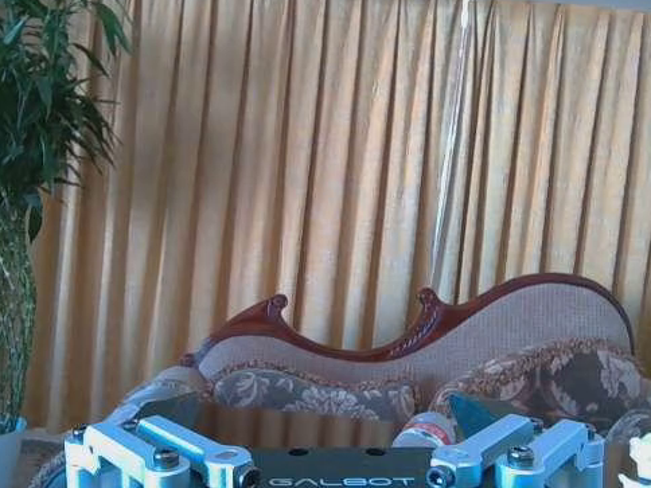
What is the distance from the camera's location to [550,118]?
267.3 cm

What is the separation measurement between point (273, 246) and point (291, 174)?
357mm

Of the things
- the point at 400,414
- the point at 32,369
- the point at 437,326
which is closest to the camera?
the point at 400,414

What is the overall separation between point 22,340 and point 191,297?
0.84 meters

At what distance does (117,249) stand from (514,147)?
198.5 cm

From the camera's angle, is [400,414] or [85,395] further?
[85,395]

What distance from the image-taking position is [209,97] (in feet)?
8.38

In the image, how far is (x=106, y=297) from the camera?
97.92 inches

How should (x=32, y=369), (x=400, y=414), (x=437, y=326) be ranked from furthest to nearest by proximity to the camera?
(x=32, y=369), (x=437, y=326), (x=400, y=414)

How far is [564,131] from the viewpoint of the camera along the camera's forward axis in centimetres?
267.8

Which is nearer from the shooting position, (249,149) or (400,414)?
(400,414)

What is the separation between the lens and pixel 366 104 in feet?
8.51

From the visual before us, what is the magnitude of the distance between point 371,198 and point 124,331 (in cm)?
135.9

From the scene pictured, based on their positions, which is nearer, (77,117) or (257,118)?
(77,117)

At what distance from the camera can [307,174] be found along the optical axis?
256.5cm

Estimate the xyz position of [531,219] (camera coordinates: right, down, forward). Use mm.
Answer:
(1005, -114, 2650)

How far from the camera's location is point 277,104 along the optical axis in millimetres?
2574

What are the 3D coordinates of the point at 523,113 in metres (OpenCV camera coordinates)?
(0.959, -0.629, 2.664)

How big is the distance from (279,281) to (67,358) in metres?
1.08

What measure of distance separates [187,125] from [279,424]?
2.07 meters

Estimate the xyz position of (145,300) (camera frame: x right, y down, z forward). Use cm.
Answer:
(-87.6, 27.6, 253.5)

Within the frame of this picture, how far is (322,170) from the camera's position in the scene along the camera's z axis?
2569 mm

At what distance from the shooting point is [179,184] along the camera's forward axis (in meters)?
2.54
